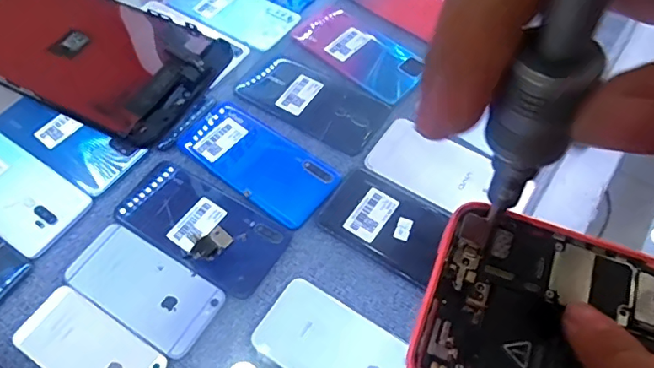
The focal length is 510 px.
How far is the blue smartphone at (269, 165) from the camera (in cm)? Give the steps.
Edges: (201, 118), (319, 205)
True size parallel to the image plane ≈ 14.5 cm
Size in pixels = √((319 - 201)² + (205 - 118)²) = 147 px
Depth = focal length × true size / size in pixels = 510 × 14.5 / 147 = 50.3 cm
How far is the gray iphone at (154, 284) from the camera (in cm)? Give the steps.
Edges: (88, 246), (204, 329)
True size parallel to the image plane ≈ 12.2 cm
Size in pixels = √((204 - 88)² + (329 - 246)²) = 143 px
Depth = focal length × true size / size in pixels = 510 × 12.2 / 143 = 43.5 cm
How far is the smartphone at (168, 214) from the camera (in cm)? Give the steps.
Edges: (138, 184), (269, 270)
True size parallel to the image plane ≈ 14.3 cm
Size in pixels = √((269 - 138)² + (270 - 184)²) = 157 px
Depth = focal length × true size / size in pixels = 510 × 14.3 / 157 = 46.5 cm
